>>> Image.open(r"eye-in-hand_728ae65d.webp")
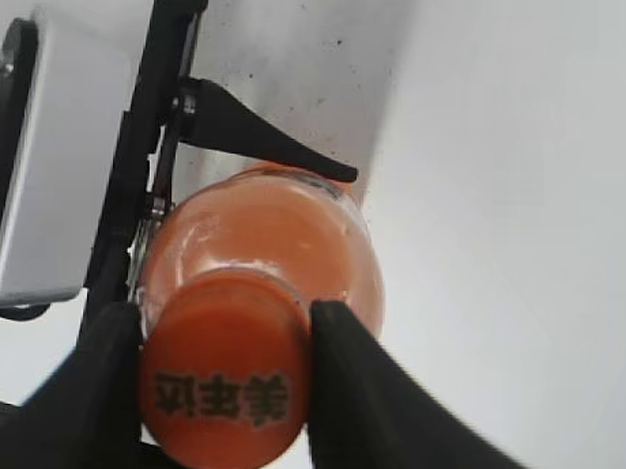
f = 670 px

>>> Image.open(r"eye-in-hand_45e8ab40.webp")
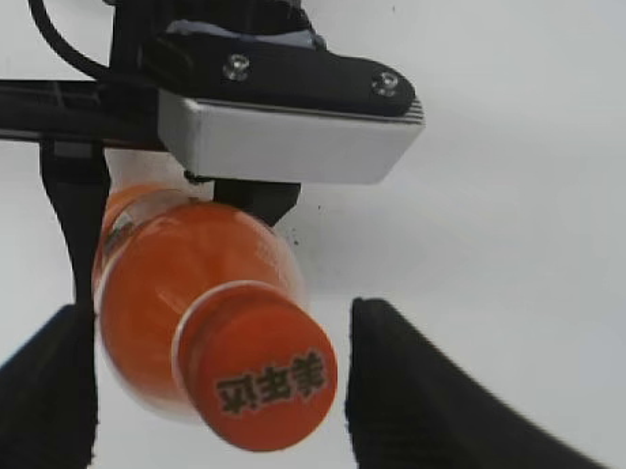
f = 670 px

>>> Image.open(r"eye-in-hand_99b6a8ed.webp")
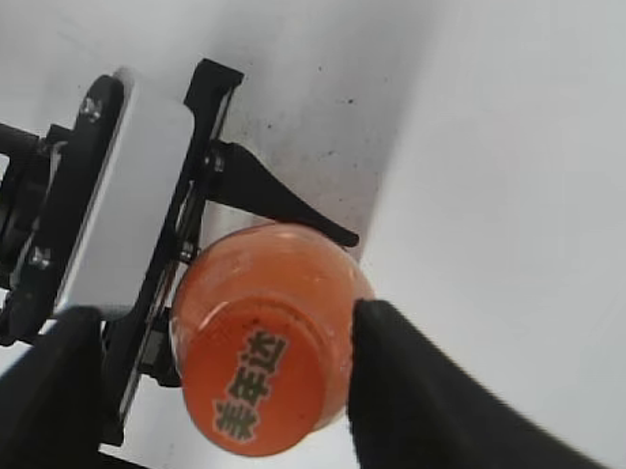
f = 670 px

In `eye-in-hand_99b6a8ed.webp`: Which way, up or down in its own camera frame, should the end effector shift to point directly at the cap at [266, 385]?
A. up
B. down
B
